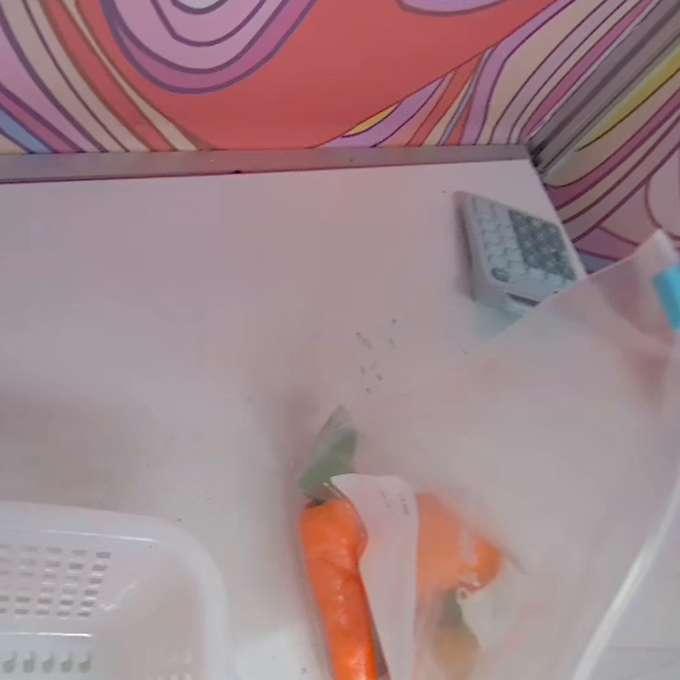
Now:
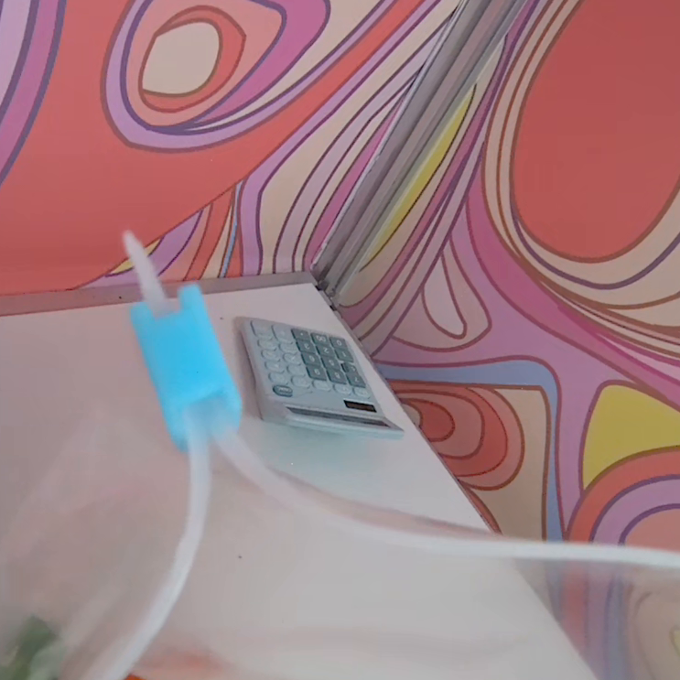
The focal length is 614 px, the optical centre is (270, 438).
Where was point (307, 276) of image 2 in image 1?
[522, 150]
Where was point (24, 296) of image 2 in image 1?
[273, 153]
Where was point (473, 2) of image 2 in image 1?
out of view
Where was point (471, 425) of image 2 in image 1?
hidden
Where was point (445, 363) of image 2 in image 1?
hidden
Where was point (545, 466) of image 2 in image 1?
out of view
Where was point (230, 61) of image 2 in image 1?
out of view
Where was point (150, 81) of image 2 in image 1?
out of view
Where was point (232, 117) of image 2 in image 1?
out of view
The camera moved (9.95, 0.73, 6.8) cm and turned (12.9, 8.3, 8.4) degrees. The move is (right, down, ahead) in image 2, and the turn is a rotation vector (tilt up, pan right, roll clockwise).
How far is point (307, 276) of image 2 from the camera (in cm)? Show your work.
Match in image 1: (522, 150)
Lens distortion: small, but non-square pixels can throw off triangulation
Estimated depth ≈ 71.6 cm
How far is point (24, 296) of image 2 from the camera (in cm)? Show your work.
Match in image 1: (273, 153)
Lens distortion: small, but non-square pixels can throw off triangulation
Estimated depth ≈ 50.5 cm
